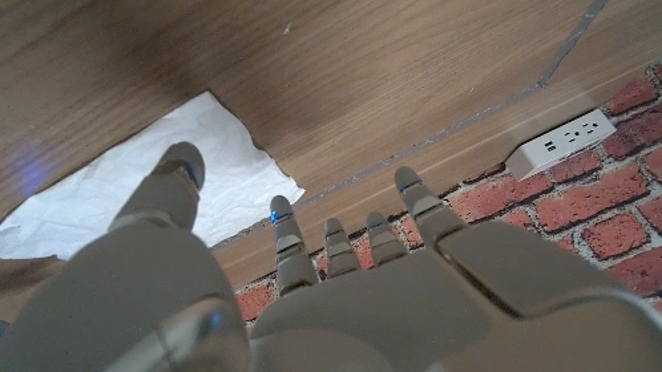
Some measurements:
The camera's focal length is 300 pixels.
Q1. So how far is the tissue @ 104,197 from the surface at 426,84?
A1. I'd say 26.3 cm.

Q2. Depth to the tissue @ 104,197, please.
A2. Around 20.0 cm.

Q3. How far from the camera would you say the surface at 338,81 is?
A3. 21.1 cm.

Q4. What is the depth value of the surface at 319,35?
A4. I'd say 17.2 cm.

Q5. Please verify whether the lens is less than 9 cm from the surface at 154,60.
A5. no

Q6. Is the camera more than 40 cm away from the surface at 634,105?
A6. yes

